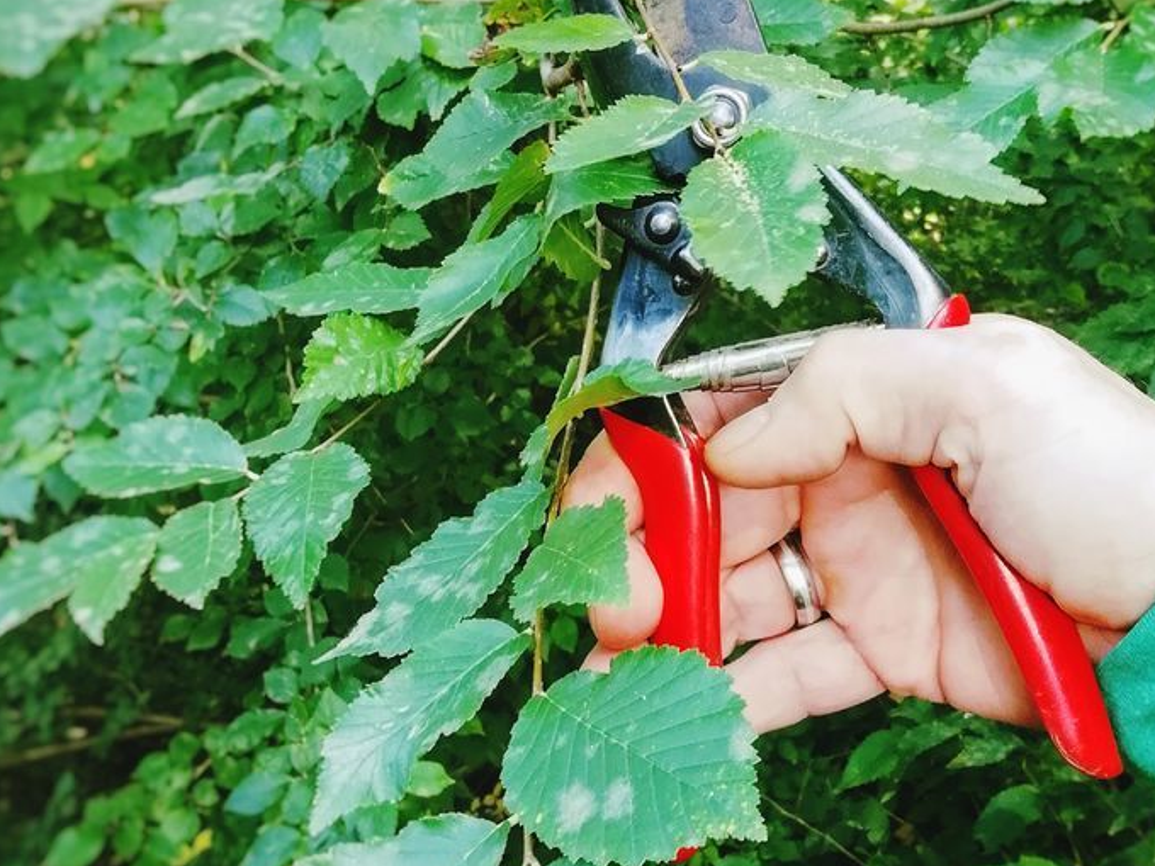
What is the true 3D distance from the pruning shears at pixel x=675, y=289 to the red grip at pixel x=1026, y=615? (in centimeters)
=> 10.2 cm.
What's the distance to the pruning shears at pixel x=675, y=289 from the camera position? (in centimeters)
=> 30.5 cm.
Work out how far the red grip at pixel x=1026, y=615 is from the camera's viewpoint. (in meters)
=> 0.294 m.
